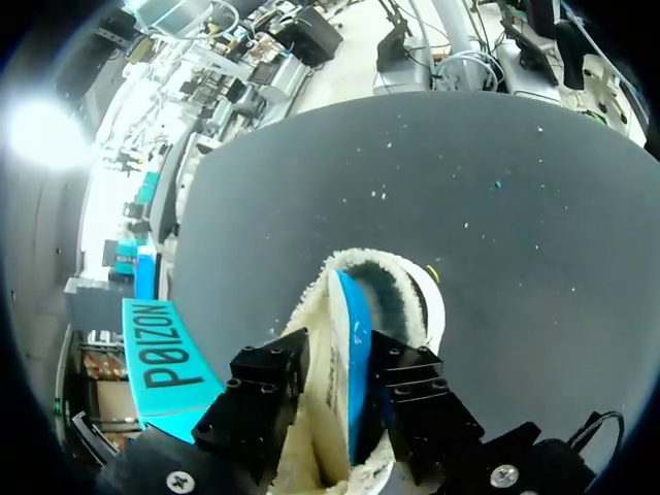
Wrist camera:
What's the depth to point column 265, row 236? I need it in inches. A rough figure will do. 9
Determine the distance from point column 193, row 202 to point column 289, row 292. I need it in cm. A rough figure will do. 42
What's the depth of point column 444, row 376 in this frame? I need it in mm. 109
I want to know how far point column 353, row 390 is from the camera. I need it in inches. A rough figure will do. 3
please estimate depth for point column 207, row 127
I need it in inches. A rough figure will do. 91
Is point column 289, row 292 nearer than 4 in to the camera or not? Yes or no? No
